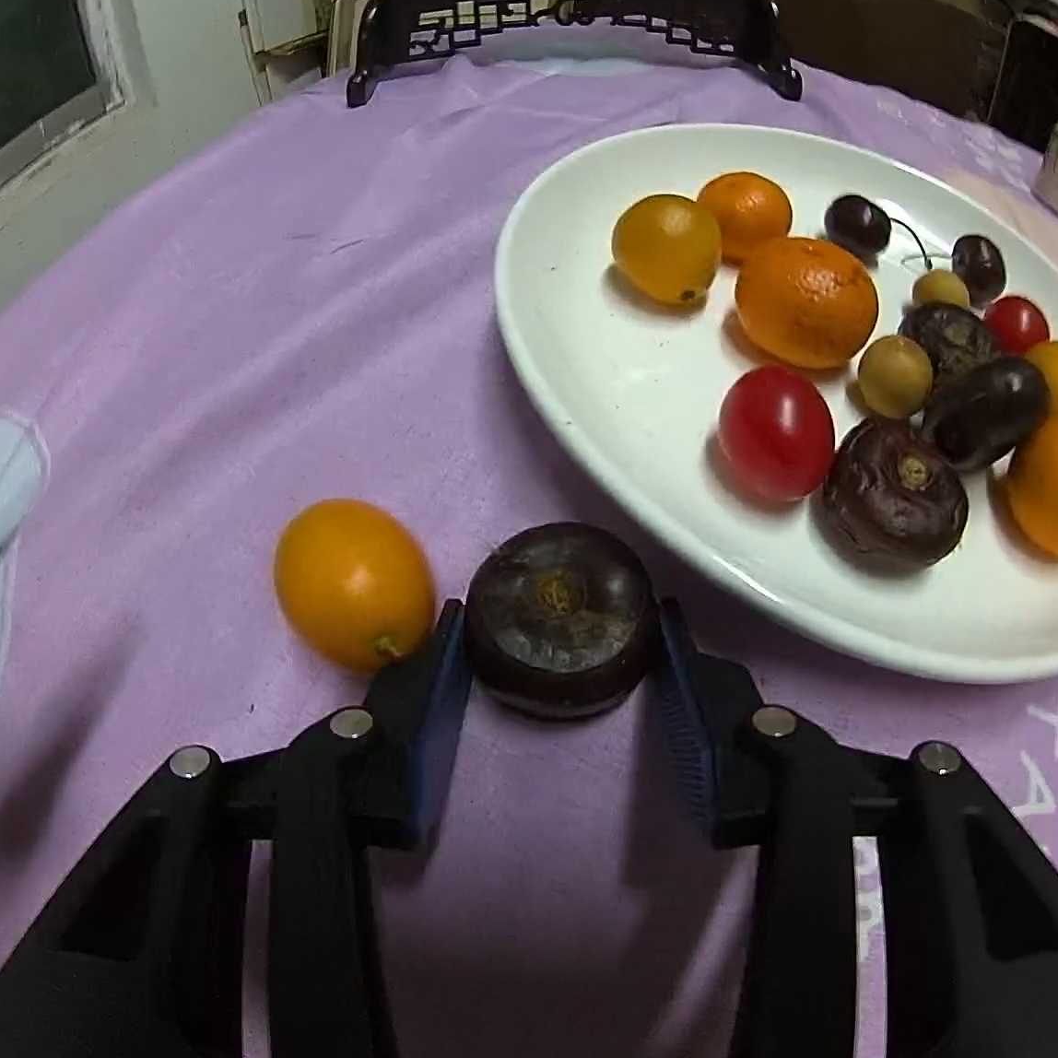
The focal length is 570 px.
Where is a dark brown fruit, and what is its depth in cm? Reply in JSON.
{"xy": [560, 609], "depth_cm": 10.8}
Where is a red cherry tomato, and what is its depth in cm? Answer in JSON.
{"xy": [775, 430], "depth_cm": 12.4}
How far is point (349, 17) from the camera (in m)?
0.970
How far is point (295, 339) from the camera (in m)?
0.169
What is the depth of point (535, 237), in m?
0.168
